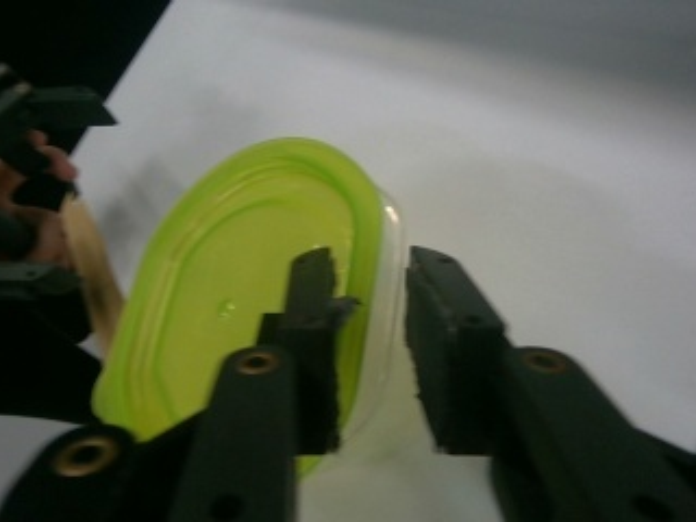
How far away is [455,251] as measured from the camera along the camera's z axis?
165 millimetres

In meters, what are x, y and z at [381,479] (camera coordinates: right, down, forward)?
(0.011, 0.071, 0.153)

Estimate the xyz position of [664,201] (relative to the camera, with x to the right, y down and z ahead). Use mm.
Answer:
(87, -16, 132)

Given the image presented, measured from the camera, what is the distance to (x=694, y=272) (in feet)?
0.400

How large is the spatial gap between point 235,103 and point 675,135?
0.772ft

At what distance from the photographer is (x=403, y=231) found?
0.182 metres

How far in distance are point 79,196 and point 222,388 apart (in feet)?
1.305

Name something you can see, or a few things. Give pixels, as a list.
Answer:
- green lid (229, 294)

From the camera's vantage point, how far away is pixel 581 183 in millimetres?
147

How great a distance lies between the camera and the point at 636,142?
142 millimetres

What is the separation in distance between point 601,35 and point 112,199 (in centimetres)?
33.2

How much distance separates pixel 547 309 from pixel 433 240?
0.048 metres

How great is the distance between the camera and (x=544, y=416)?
0.059 m

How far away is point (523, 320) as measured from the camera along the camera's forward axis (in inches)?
5.64

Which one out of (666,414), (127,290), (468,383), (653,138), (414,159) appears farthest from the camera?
(127,290)

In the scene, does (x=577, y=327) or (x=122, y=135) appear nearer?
(x=577, y=327)

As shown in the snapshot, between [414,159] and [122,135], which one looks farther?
[122,135]

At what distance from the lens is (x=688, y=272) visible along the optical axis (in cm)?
12.3
